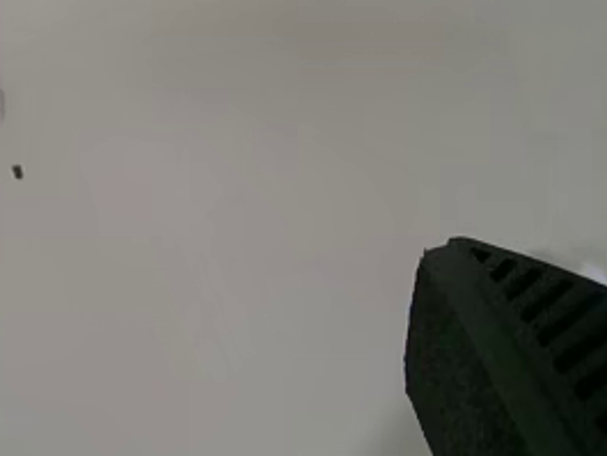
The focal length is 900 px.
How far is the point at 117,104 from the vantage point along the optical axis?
384 mm

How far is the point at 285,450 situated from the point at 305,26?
18.9 cm

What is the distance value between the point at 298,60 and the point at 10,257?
0.156m

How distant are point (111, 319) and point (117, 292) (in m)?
0.012

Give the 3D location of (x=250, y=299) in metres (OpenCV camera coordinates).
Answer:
(-0.022, 0.029, 0.371)

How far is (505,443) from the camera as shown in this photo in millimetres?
91

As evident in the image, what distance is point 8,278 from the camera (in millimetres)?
352

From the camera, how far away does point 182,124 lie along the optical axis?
38.7cm

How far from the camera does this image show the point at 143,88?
389mm

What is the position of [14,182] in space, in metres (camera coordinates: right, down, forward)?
(-0.121, -0.019, 0.364)

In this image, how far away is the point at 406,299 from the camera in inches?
15.17

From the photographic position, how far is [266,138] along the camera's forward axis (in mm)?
394

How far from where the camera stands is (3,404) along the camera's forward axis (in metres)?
0.337

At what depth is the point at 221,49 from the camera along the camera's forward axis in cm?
40.2

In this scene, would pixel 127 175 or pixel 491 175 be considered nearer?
pixel 127 175

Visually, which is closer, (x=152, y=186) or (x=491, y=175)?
(x=152, y=186)

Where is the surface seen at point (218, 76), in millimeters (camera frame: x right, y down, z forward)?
(-38, -68, 398)

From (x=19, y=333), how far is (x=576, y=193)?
24.8 cm

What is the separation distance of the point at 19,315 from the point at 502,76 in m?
0.242

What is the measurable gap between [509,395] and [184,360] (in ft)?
0.908

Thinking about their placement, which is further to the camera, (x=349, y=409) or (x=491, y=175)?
(x=491, y=175)
